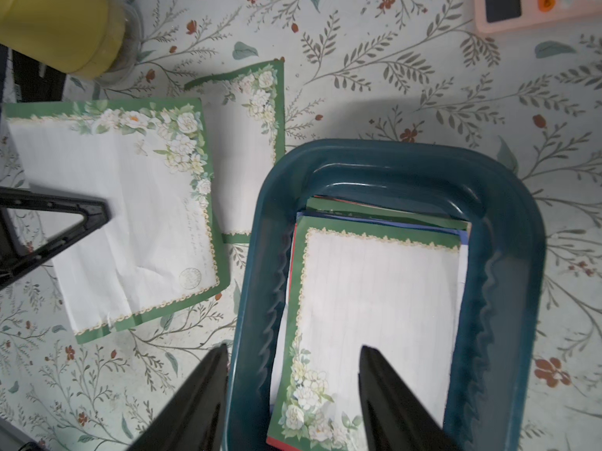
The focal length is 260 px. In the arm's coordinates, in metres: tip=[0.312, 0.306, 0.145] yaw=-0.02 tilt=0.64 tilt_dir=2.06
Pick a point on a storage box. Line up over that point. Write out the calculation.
Storage box: pixel (499, 267)
Going straight down, the gripper lands at: (349, 296)
Gap right in the image ≈ 0.094 m
Gap up in the image ≈ 0.027 m
Image right, in the arm's axes = (cos(yaw), sin(yaw)) = (cos(-0.02), sin(-0.02)) = (1.000, -0.020)
Image up, in the arm's axes = (-sin(yaw), cos(yaw)) = (0.020, 1.000)
Move = gap right × image right + gap up × image up = 0.094 × (1.000, -0.020) + 0.027 × (0.020, 1.000) = (0.095, 0.025) m
Target = tip + move = (0.312, 0.306) + (0.095, 0.025) = (0.407, 0.331) m
Length of the move = √(0.095² + 0.025²) = 0.098 m
Lined up already (within 0.02 m)? 0.098 ≥ 0.02, so no
